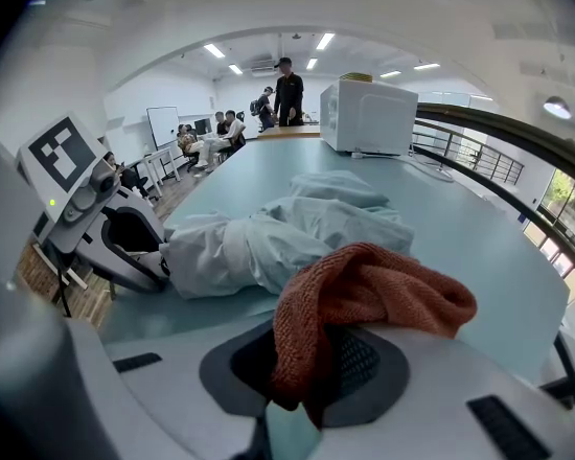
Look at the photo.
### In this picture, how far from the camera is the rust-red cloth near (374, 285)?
About 76 mm.

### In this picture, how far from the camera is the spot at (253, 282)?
About 128 mm.

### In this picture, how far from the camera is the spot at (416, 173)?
About 375 mm.

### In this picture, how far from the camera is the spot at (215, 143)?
About 2919 mm.

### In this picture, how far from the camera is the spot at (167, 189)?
About 2775 mm.

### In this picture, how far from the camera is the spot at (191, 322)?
About 128 mm.

